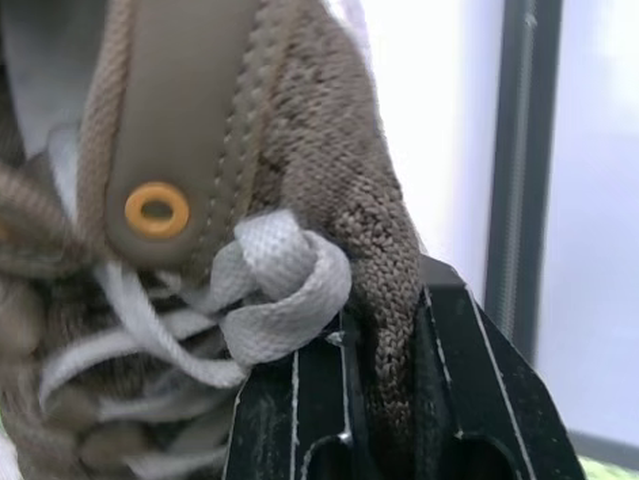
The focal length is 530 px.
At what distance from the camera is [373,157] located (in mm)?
76

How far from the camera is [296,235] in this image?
0.069 metres

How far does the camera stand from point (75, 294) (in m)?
0.080

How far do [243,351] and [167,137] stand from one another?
0.030m

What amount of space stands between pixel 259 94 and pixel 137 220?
2.3 centimetres

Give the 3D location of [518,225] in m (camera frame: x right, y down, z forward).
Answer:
(0.248, -0.018, 0.655)

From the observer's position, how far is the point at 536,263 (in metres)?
0.651

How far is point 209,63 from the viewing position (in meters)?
0.068

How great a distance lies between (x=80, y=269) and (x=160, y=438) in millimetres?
34

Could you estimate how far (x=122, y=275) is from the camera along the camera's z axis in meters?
0.073

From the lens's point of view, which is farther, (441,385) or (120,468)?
(120,468)

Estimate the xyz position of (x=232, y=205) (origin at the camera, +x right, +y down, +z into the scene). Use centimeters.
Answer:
(-1.2, -0.5, 7.1)

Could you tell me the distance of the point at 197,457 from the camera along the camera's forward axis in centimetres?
9.1

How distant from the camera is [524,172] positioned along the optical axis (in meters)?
0.647

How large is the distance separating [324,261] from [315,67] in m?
0.027

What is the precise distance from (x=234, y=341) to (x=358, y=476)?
23mm

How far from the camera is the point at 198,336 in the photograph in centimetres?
7.8

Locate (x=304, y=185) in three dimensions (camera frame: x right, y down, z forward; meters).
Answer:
(-0.002, -0.008, 0.073)

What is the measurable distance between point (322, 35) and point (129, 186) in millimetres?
33
